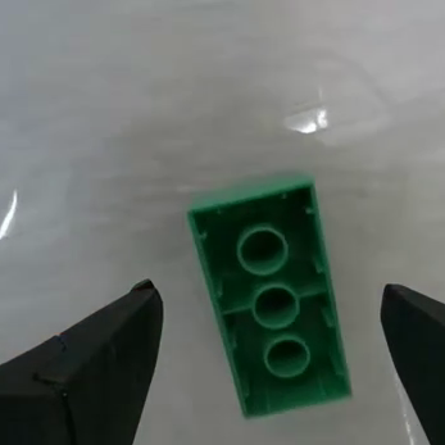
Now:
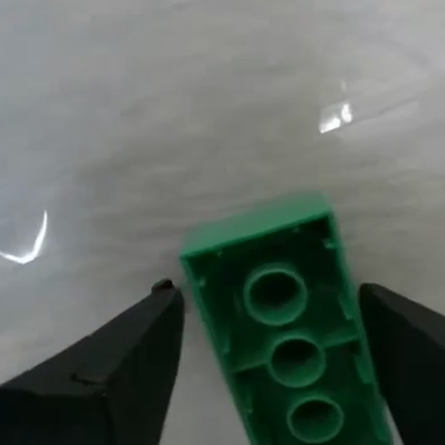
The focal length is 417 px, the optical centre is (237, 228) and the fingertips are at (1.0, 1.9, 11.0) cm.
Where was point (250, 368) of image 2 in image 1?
[238, 311]
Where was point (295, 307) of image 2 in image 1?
[277, 261]
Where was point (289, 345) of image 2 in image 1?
[271, 293]
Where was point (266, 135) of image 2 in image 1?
[251, 125]
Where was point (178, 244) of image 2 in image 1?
[181, 208]
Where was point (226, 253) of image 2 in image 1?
[224, 212]
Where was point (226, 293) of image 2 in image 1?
[222, 246]
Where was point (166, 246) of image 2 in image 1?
[168, 214]
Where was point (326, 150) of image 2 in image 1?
[302, 147]
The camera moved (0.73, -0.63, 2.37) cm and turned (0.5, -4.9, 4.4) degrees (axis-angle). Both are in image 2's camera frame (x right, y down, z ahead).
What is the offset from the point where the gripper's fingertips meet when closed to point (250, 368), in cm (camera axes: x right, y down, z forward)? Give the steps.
In image 1: (238, 311)
Lens distortion: small
Corrected for the turn = (238, 311) rotated by (-0.5, 4.9, -4.4) degrees = (280, 313)
Shift in y = 313 - 368 = -55 px
Pixels from centre = 313 - 228 = 85 px
Depth = (focal length * move down - pixels from centre * move ahead) / shift = (417 * (-0.63) - 85 * 2.37) / (-55) = (-262.71 - 201.45) / (-55) = -464.16 / (-55) = 8.4 cm
Right of the camera = (x - centre x) * depth / focal length = (250 - 237) * 8.4 / 417 = 0.3 cm
Down from the camera = (y - centre y) * depth / focal length = (368 - 228) * 8.4 / 417 = 2.8 cm
From the fingertips = (right, down, depth) - fingertips = (0.3, 2.8, 8.4) - (1.0, 1.9, 11.0) = (-0.7, 0.9, -2.6) cm
Between the fingers? maybe
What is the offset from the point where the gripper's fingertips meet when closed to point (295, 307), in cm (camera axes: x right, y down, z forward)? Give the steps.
In image 1: (277, 261)
Lens distortion: small
Corrected for the turn = (277, 261) rotated by (-0.5, 4.9, -4.4) degrees = (316, 261)
Shift in y = 261 - 307 = -46 px
Pixels from centre = 261 - 228 = 33 px
Depth = (focal length * move down - pixels from centre * move ahead) / shift = (417 * (-0.63) - 33 * 2.37) / (-46) = (-262.71 - 78.21) / (-46) = -340.92 / (-46) = 7.4 cm
Right of the camera = (x - centre x) * depth / focal length = (295 - 237) * 7.4 / 417 = 1.0 cm
Down from the camera = (y - centre y) * depth / focal length = (307 - 228) * 7.4 / 417 = 1.4 cm
From the fingertips = (right, down, depth) - fingertips = (1.0, 1.4, 7.4) - (1.0, 1.9, 11.0) = (0.0, -0.5, -3.6) cm
Between the fingers? maybe
